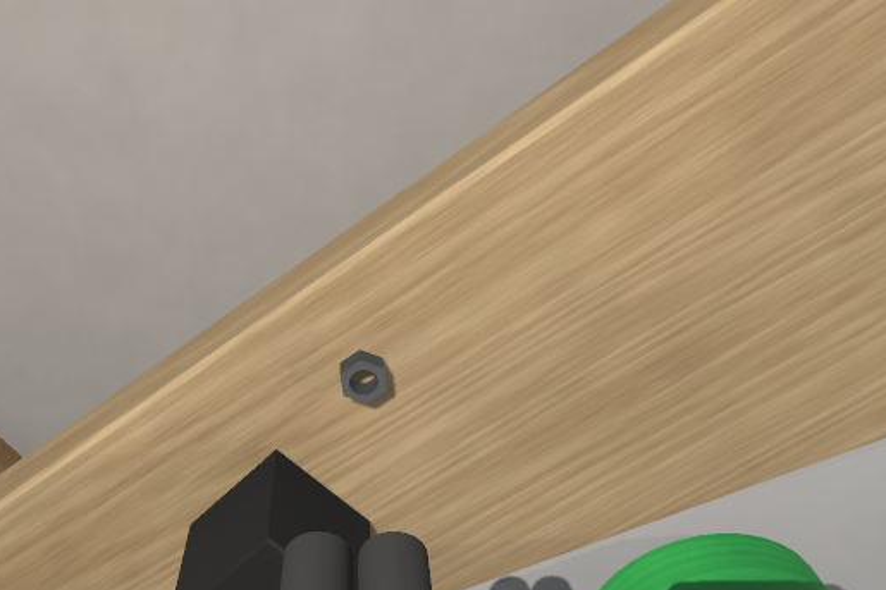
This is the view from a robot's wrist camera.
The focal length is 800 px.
- How far past the fingertips, in the pointing direction, is the nut @ (367,387) in cm?
- About 10.9 cm.
- Before grasping the surface at (809,319), does the gripper need to go left? Answer yes or no.
- No.
- remaining fingertip advance to the block @ (255,542) in cm?
- About 7.2 cm.
- Operator check: the block @ (255,542) left or right of TCP?
- Left.
- How far left/right must the TCP travel to sit in line with the nut @ (367,387) in cm?
- Right by 0.4 cm.
- Is the surface at (566,93) within a radius of 19 cm around the gripper fingertips? Answer yes or no.
- Yes.
